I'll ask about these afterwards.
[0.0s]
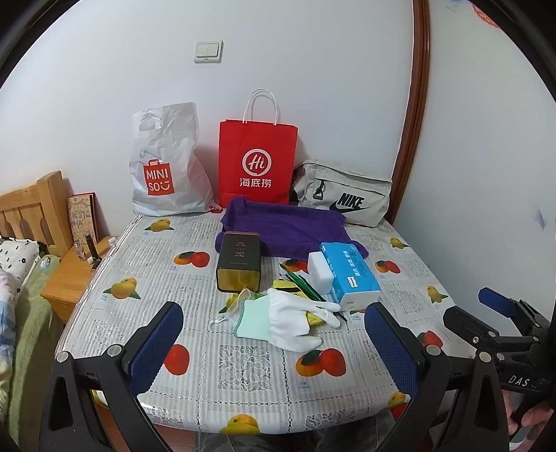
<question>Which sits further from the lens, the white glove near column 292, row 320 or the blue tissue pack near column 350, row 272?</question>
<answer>the blue tissue pack</answer>
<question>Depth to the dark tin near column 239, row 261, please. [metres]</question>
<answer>around 0.385 m</answer>
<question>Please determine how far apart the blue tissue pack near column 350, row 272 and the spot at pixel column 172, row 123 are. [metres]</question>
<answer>around 0.535 m</answer>
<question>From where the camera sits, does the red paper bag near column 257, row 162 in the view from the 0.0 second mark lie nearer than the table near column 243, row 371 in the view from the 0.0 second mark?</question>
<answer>nope</answer>
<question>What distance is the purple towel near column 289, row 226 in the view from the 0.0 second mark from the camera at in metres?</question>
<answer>around 0.629 m</answer>
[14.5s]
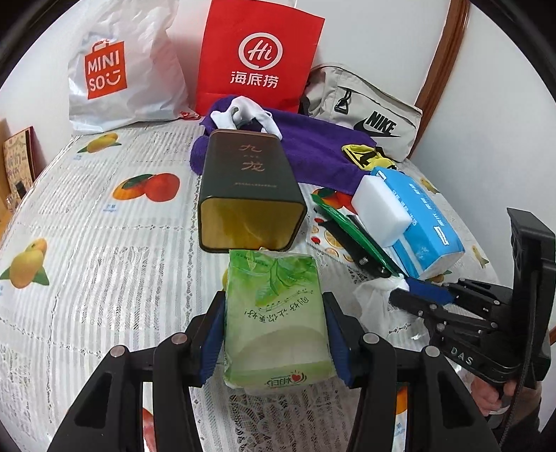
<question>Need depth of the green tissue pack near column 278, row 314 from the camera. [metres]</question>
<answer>around 0.096 m</answer>
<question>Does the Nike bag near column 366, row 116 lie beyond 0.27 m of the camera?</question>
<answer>yep</answer>
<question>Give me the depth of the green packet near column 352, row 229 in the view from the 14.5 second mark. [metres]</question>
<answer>around 0.219 m</answer>
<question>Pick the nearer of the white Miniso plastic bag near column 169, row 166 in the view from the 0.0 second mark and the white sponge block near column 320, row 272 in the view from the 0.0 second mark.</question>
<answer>the white sponge block</answer>
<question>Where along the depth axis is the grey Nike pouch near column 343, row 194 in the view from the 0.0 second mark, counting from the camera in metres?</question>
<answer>around 0.674 m</answer>
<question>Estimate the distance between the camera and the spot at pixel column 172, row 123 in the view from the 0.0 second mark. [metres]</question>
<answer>around 0.450 m</answer>
